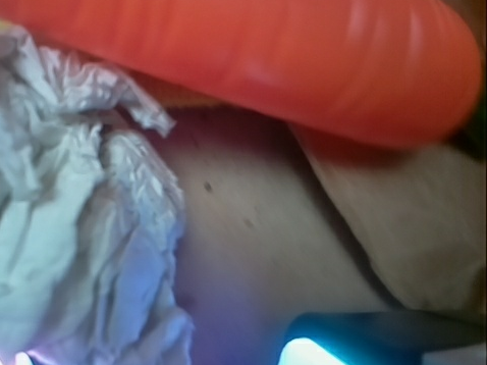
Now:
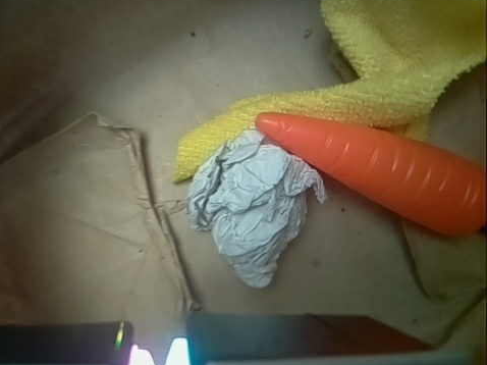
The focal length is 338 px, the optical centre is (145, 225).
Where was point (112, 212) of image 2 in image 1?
out of view
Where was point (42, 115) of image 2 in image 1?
out of view
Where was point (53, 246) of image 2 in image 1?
out of view
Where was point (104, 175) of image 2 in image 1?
out of view
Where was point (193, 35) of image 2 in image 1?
out of view
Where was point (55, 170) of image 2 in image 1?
out of view
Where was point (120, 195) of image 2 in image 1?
out of view
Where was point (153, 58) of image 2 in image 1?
out of view
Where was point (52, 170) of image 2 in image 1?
out of view
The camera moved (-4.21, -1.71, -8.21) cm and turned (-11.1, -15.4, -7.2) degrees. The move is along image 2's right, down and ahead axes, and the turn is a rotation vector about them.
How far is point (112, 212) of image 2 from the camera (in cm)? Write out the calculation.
In image 1: out of view, so can't triangulate
Depth: about 17.0 cm
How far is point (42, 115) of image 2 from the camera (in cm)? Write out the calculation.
In image 1: out of view, so can't triangulate
Depth: about 16.6 cm
